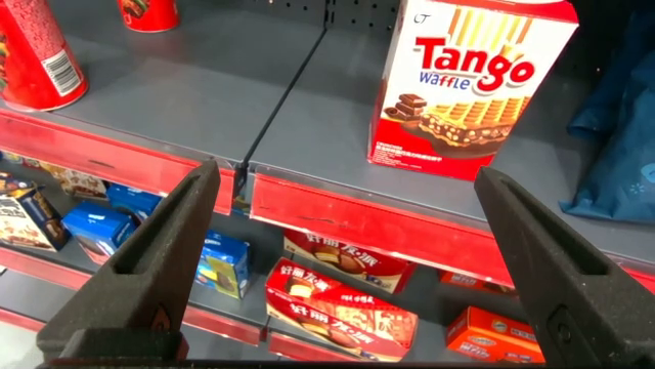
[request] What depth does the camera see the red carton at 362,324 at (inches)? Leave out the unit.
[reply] 19.9
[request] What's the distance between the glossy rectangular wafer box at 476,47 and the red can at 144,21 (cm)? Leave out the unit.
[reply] 40.5
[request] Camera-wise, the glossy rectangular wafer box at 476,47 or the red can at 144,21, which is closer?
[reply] glossy rectangular wafer box
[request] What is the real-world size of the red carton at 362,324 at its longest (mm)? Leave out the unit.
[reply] 237
